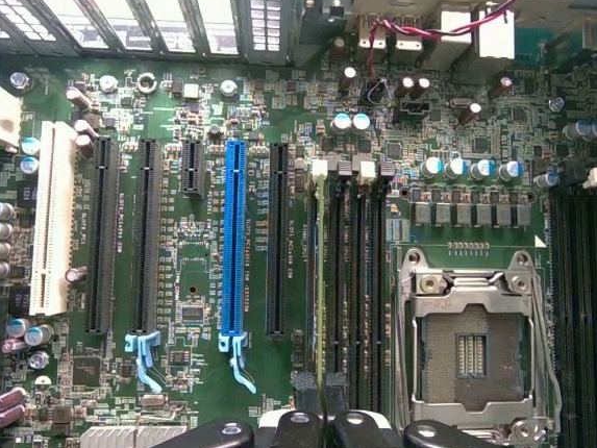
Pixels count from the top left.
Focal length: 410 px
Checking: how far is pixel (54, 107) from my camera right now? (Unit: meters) 0.200 meters
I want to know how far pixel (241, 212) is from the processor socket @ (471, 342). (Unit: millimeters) 129 millimeters
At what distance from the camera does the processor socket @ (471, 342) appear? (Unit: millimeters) 199 millimeters
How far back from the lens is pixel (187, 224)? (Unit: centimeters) 19.9 centimeters
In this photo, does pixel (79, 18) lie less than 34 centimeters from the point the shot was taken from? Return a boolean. True
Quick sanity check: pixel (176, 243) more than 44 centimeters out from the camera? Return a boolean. False
